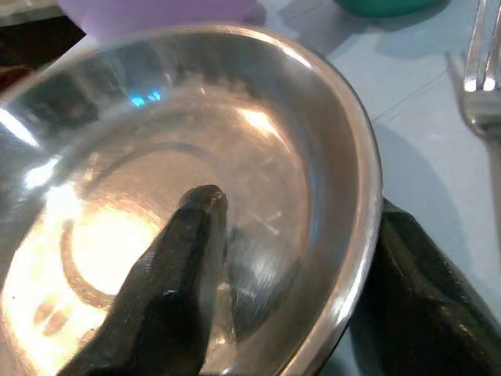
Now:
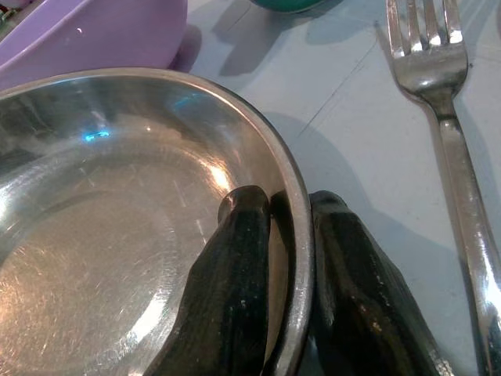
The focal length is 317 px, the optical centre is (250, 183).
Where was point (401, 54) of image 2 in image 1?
[473, 88]
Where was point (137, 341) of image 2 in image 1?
hidden
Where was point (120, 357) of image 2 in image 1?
hidden
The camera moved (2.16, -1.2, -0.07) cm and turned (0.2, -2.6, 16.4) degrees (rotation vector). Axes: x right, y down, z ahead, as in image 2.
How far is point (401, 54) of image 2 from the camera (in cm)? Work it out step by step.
Same point in image 1: (473, 88)
Lens distortion: small
Corrected for the turn = (473, 88) rotated by (-0.2, 2.6, -16.4) degrees = (457, 23)
Shift in x = 457 − 401 = 56 px
Pixels from centre = 457 − 250 = 207 px
Depth = (focal length × move right − pixels from centre × move ahead) ÷ shift = (317 × 2.16 − 207 × (-0.07)) ÷ 56 = (684.72 − (-14.49)) ÷ 56 = 699.21 ÷ 56 = 12.5 cm
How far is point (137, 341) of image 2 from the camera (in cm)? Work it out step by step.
Same point in image 1: hidden, so can't triangulate
Depth ≈ 10.2 cm
